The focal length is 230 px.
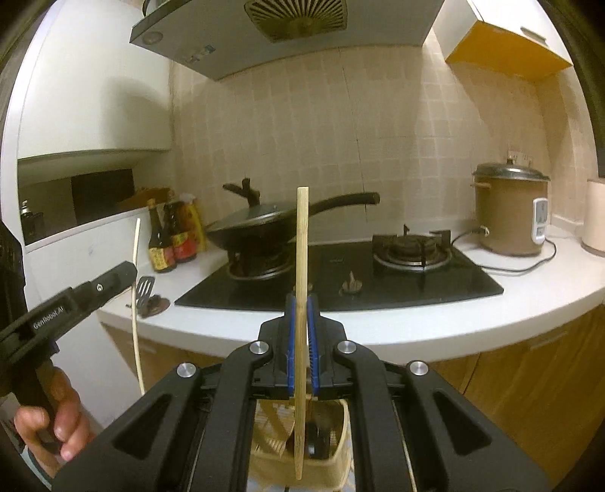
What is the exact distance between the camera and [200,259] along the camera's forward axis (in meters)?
0.873

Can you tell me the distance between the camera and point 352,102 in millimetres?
727

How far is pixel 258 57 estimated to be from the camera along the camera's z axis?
0.688 meters

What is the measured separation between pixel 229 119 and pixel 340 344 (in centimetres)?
100.2

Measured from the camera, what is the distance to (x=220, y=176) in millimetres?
924

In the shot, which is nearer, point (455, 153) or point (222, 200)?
point (455, 153)

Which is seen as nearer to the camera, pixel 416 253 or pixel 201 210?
pixel 416 253

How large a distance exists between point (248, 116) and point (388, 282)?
2.647 ft

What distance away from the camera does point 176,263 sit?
0.823m

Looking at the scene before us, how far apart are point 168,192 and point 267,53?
73.1 centimetres

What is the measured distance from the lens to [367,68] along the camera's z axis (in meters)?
0.665

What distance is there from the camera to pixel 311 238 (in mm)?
913

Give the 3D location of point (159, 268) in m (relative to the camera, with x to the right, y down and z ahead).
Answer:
(-0.526, 0.082, 0.747)

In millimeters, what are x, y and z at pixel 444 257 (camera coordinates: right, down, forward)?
(357, 29, 506)

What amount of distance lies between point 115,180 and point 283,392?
1.325 meters

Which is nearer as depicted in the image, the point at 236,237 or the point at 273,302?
the point at 273,302

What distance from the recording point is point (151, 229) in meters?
0.794

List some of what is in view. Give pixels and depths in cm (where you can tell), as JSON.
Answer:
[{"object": "basket", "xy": [328, 469]}, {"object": "stove", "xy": [378, 273], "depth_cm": 51.7}, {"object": "counter", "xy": [397, 322], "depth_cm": 33.9}]
